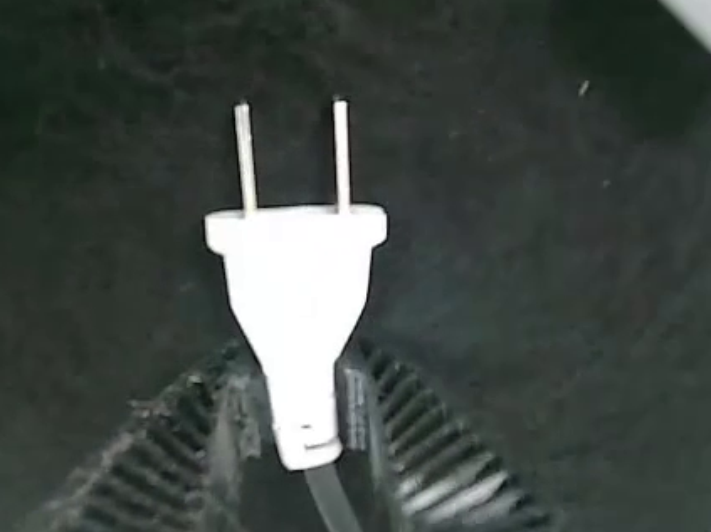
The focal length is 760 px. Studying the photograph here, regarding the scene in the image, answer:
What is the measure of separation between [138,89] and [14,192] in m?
0.023

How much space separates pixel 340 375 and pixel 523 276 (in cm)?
3.2

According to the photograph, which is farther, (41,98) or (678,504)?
(678,504)

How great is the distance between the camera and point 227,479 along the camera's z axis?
97 millimetres

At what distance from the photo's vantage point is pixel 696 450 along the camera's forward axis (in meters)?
0.134

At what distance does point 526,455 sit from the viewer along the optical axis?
132 millimetres

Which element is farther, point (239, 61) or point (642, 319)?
point (642, 319)

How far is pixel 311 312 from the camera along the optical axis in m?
0.108

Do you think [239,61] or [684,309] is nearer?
[239,61]

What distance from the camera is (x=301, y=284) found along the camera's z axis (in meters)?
0.106

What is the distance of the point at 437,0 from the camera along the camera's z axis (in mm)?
99

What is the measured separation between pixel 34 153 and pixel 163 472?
46mm

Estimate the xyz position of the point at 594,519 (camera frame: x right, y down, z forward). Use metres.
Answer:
(0.043, 0.046, 0.139)

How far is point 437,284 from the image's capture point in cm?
11.7

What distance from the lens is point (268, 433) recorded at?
11.6cm

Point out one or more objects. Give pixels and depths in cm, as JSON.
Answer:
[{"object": "held plug", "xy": [298, 271], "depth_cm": 10.5}]

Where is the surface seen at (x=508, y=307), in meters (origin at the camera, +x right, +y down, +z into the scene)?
(0.024, 0.007, 0.119)
